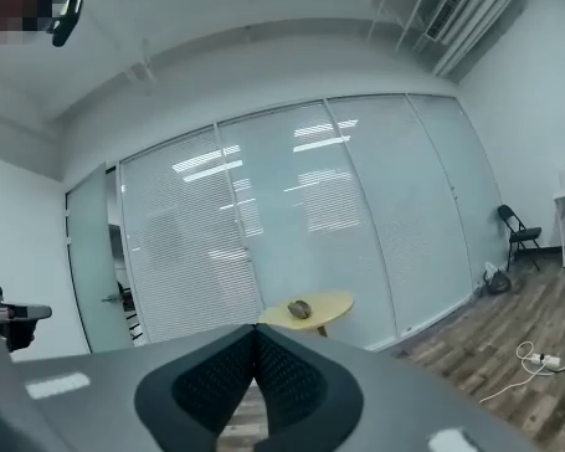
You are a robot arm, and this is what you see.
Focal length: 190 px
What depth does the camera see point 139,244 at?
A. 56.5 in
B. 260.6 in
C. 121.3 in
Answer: A
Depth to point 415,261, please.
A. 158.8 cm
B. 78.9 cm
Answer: A
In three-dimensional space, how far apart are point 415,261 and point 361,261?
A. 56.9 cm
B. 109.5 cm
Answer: A
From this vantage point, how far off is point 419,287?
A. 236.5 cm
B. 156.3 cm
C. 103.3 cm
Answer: B
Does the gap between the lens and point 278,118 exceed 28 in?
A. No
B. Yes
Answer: B
